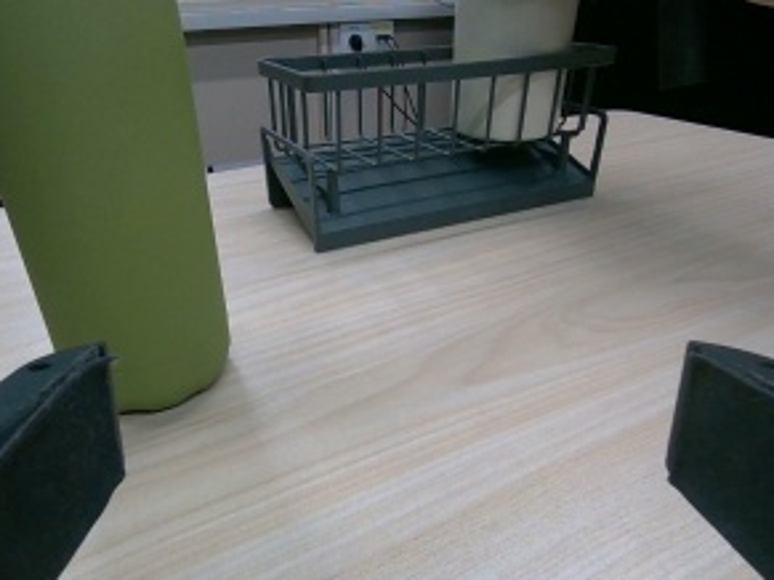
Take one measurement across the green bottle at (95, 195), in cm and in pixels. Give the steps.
True span ≈ 6.5 cm
Edge pixels: (9, 213), (202, 175)
Span in pixels = √((202 − 9)² + (213 − 175)²) = 197 px
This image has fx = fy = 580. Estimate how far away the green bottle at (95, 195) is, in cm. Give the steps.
Distance = focal length × true span / span in pixels = 580 × 6.5 / 197 = 19.1 cm
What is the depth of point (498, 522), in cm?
18.2
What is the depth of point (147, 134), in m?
0.184
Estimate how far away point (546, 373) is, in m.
0.250
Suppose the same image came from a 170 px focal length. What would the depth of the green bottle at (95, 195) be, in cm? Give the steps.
Distance = focal length × true span / span in pixels = 170 × 6.5 / 197 = 5.6 cm
